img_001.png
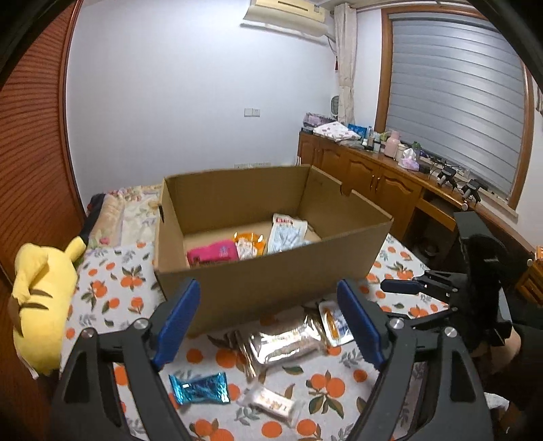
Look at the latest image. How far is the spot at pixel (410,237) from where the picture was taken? It's about 134.1 cm away.
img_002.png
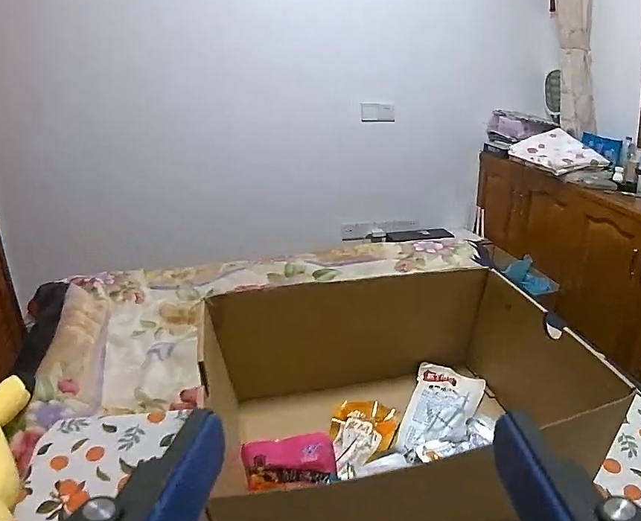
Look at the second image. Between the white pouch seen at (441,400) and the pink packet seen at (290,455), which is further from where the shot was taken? Probably the white pouch.
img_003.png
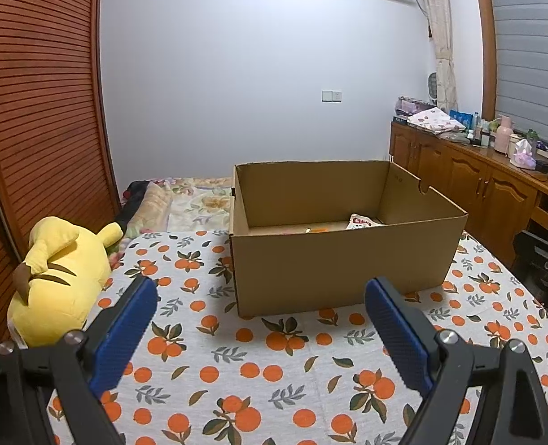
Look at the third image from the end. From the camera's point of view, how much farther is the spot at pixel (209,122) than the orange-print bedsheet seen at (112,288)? Approximately 154.3 cm.
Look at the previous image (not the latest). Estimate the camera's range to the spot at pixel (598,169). 169.7 cm or so.
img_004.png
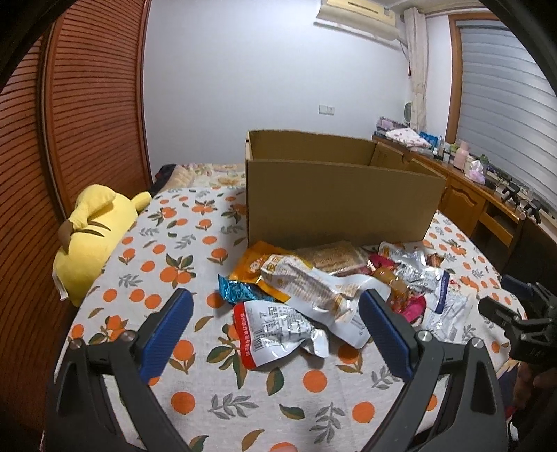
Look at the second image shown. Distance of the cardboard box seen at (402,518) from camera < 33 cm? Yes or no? yes
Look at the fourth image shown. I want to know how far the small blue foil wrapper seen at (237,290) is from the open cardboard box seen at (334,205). ~15.3 cm
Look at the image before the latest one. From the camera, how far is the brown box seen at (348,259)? The camera is 30.1 cm from the brown box seen at (348,259).
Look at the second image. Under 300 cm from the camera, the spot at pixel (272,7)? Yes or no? yes
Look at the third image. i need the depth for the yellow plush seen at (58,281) I'd estimate 42.7 cm.
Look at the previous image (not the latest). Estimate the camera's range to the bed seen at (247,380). Around 25.3 cm.
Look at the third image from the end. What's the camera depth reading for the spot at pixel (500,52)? Maybe 213.7 cm.
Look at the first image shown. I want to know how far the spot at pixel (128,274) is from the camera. Looks like 29.2 cm.
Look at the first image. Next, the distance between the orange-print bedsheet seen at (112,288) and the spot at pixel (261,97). Looks like 214.6 cm.
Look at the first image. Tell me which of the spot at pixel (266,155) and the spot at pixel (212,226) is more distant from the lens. That's the spot at pixel (266,155).
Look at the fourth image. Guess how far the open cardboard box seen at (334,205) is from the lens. 25.8 cm.
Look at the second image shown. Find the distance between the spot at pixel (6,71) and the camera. 162.0 cm, roughly.
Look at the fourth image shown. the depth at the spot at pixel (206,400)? 12.5 cm from the camera.
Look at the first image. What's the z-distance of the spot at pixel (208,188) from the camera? Estimated at 37.7 cm.
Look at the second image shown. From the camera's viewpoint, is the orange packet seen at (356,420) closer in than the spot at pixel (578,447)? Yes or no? no
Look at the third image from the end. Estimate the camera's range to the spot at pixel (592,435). The depth is 27.3 cm.
